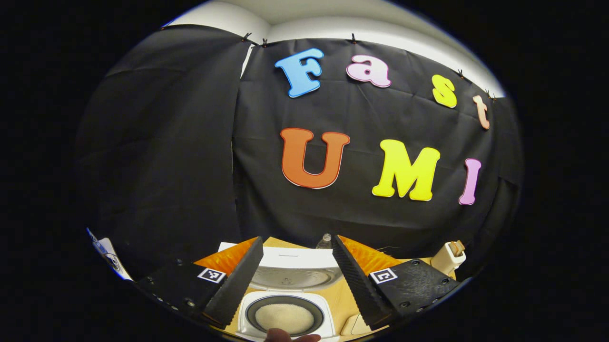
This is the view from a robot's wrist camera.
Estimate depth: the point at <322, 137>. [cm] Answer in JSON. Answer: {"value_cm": 63.5}
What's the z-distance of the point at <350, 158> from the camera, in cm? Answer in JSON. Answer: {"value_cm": 61.4}
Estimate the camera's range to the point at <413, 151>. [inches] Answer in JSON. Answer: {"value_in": 21.0}
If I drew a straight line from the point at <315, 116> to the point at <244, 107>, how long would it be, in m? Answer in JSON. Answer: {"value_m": 0.368}
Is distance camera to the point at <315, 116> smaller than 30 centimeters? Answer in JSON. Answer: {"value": false}
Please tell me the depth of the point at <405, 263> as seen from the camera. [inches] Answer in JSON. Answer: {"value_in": 2.6}
